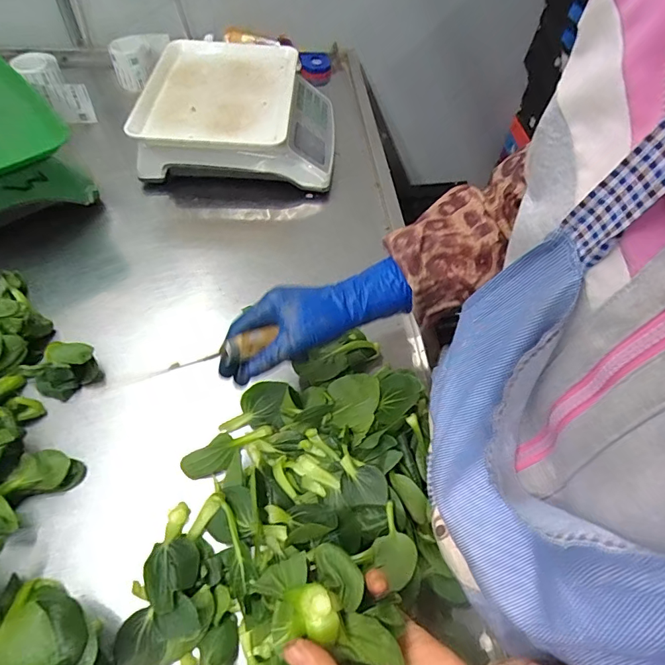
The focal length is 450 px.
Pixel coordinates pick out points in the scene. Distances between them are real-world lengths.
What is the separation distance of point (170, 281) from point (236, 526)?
1.044 feet

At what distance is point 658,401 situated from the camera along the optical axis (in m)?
0.172

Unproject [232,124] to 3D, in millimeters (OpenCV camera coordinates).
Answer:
(-136, -284, 614)

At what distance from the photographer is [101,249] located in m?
0.594

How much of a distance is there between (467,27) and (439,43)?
0.255 feet

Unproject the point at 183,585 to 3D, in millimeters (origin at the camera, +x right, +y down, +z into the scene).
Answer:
(-115, 196, 349)

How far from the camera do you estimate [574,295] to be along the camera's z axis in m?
0.206

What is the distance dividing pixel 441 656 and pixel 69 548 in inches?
12.59

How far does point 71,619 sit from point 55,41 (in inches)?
49.02

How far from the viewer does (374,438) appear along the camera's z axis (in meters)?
0.376

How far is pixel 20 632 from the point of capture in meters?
0.295

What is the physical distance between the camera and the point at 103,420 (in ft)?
1.483

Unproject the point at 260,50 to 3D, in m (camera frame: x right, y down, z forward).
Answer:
(-0.118, -0.462, 0.739)

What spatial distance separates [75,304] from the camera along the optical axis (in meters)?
0.542

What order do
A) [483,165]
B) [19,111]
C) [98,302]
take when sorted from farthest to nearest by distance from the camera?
[483,165], [19,111], [98,302]

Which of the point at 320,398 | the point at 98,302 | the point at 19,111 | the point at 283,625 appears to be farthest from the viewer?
the point at 19,111

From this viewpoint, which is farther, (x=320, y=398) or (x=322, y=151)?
(x=322, y=151)

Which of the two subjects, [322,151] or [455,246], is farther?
[322,151]

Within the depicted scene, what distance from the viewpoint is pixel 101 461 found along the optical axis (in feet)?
1.421

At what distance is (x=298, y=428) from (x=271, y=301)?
4.92 inches

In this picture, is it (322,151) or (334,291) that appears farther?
(322,151)

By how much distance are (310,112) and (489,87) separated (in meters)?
0.614

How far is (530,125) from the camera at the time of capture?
102.3cm
